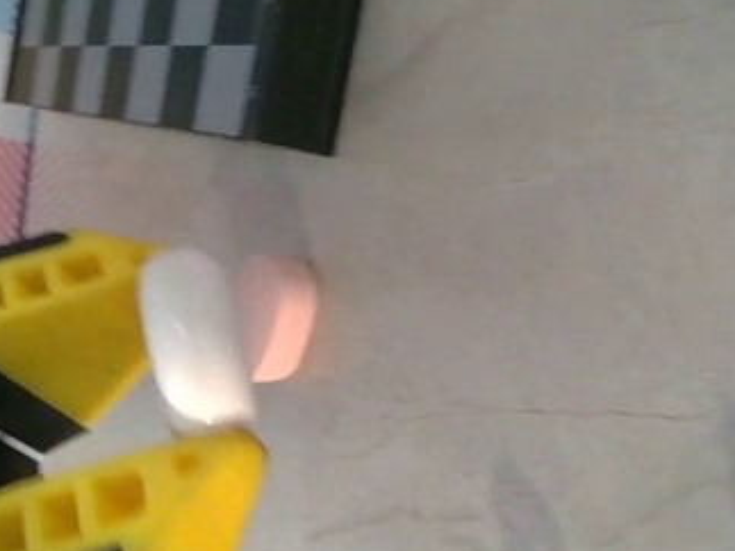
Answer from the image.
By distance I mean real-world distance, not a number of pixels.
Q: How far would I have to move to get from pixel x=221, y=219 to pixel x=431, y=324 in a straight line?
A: 17 cm
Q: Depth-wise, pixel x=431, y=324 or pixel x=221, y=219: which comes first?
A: pixel x=431, y=324
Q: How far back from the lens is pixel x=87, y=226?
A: 61 cm
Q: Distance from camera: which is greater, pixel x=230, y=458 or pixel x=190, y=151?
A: pixel x=190, y=151
